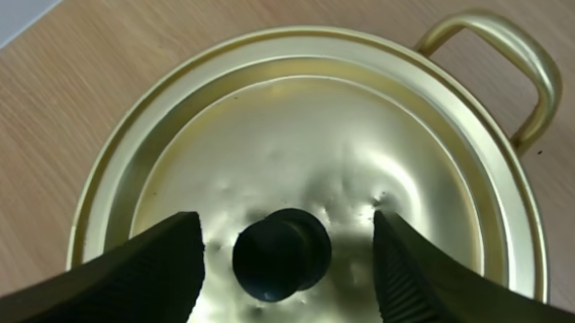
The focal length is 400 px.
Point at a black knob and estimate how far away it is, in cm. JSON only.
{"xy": [282, 251], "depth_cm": 11.6}
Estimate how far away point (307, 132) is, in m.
0.152
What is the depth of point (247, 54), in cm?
15.8
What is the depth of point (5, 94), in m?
0.254
